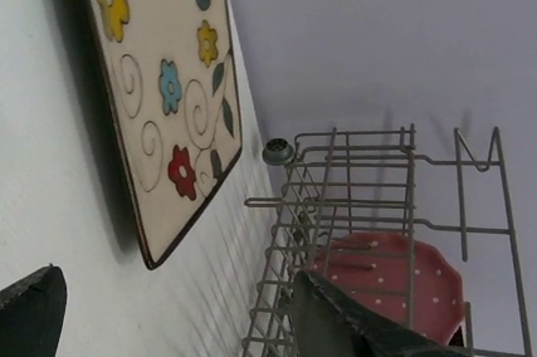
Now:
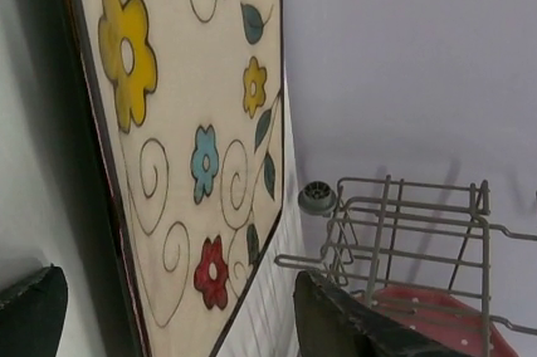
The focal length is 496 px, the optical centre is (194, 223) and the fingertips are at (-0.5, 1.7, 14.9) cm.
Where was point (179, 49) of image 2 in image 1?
[144, 0]
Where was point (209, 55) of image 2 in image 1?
[167, 10]
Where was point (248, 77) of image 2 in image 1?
[201, 35]
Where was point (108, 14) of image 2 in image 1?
out of view
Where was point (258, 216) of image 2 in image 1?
[220, 146]
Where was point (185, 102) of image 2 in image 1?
[151, 38]
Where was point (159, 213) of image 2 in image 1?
[136, 108]
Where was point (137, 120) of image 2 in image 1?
[117, 38]
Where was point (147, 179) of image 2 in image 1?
[126, 80]
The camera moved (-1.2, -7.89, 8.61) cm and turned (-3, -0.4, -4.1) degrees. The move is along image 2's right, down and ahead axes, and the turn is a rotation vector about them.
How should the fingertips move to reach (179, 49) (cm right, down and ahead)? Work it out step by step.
Match in image 1: (144, 0)
Lens distortion: small
Corrected for the turn = (144, 0) rotated by (3, 0.4, 4.1) degrees = (164, -35)
Parallax in y = -35 − 49 = -84 px
Pixels from centre = -35 − 223 = -258 px
Depth = (focal length × move down − pixels from centre × move ahead) / parallax = (496 × (-7.89) − (-258) × 8.61) / (-84) = (-3913.44 − (-2221.38)) / (-84) = -1692.06 / (-84) = 20.1 cm
Right of the camera = (x − centre x) × depth / focal length = (179 − 194) × 20.1 / 496 = -0.6 cm
Down from the camera = (y − centre y) × depth / focal length = (49 − 223) × 20.1 / 496 = -7.1 cm
From the fingertips = (right, down, depth) − fingertips = (-0.6, -7.1, 20.1) − (-0.5, 1.7, 14.9) = (-0.1, -8.8, 5.2) cm
Would the fingertips close on that exact spot? no
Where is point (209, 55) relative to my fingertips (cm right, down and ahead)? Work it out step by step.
Match in image 1: (167, 10)
Lens distortion: small
Corrected for the turn = (167, 10) rotated by (3, 0.4, 4.1) degrees = (186, -23)
Parallax in y = -23 − 55 = -78 px
Pixels from centre = -23 − 223 = -246 px
Depth = (focal length × move down − pixels from centre × move ahead) / parallax = (496 × (-7.89) − (-246) × 8.61) / (-78) = (-3913.44 − (-2118.06)) / (-78) = -1795.38 / (-78) = 23.0 cm
Right of the camera = (x − centre x) × depth / focal length = (209 − 194) × 23.0 / 496 = 0.7 cm
Down from the camera = (y − centre y) × depth / focal length = (55 − 223) × 23.0 / 496 = -7.8 cm
From the fingertips = (right, down, depth) − fingertips = (0.7, -7.8, 23.0) − (-0.5, 1.7, 14.9) = (1.2, -9.5, 8.1) cm
Would the fingertips close on that exact spot? no
